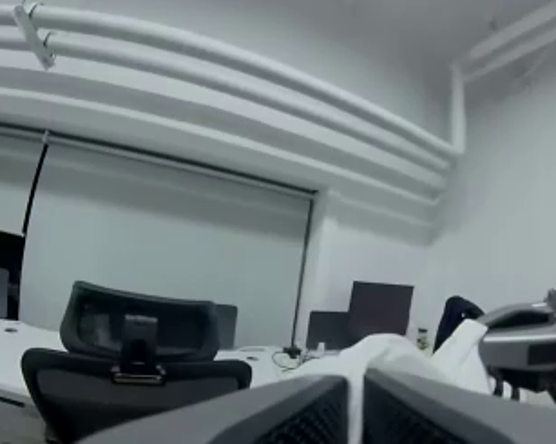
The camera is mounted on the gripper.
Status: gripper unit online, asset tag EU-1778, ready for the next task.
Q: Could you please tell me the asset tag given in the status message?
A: EU-1778
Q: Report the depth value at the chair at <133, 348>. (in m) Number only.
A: 0.45
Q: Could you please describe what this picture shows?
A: It shows a tilted view of a white-walled office with a black mesh chair at a white desk, dark monitors, a large pale window blind, white pipes overhead, and gripper jaws at the bottom edge.
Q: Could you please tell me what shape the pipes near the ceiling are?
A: They are long and cylindrical.
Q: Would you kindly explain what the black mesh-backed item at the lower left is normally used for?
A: It is an office chair, normally used for sitting at a desk.
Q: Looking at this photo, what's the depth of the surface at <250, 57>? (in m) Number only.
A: 1.05
